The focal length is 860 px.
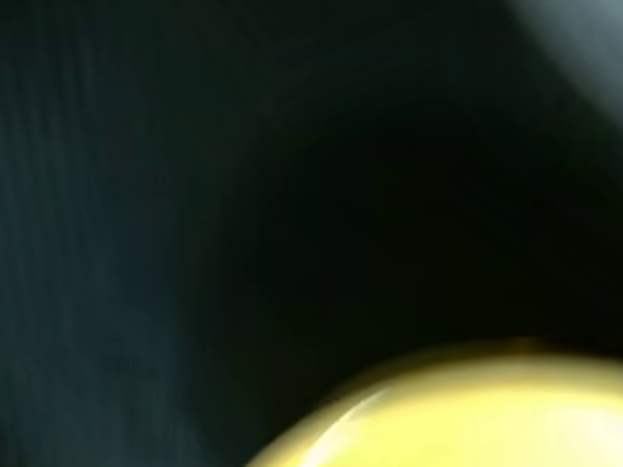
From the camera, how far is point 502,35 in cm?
18.4

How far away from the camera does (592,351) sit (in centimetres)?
19.5

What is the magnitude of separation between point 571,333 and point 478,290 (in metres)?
0.020

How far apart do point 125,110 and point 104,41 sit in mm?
16

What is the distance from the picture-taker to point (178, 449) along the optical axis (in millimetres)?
204

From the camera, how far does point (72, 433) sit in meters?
0.205

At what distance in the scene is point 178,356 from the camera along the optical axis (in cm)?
20.0

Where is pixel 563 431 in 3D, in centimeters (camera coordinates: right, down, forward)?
(4.6, 3.8, 17.7)

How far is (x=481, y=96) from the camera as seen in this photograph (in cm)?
18.6

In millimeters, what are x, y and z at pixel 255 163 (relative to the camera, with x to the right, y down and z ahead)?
(-13, -15, 191)

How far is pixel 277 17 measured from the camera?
7.28 inches

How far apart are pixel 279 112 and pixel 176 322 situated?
0.053 m

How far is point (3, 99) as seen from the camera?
191 millimetres

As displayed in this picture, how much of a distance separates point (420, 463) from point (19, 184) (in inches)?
4.21

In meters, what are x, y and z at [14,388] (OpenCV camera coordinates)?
(-0.074, 0.039, 0.204)

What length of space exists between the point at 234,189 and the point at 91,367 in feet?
0.183

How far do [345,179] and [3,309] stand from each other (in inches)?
3.40

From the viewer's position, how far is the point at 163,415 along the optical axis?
203 millimetres
